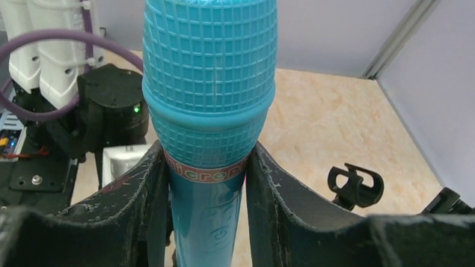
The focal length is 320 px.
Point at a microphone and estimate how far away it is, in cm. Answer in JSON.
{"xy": [209, 28], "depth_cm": 8.6}
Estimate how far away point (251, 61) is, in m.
0.094
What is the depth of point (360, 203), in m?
0.341
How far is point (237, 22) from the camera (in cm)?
8.7
